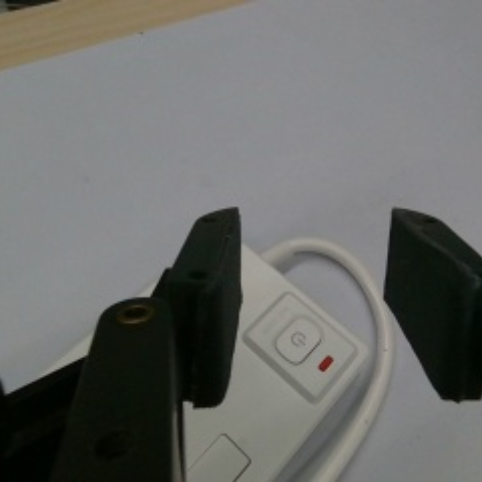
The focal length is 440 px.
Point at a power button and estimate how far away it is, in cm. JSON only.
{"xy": [298, 340], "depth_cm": 17.0}
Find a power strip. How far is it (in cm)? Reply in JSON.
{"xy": [254, 436], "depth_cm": 15.3}
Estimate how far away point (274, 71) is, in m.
0.300
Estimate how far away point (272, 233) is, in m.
0.226
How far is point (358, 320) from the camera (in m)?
0.204
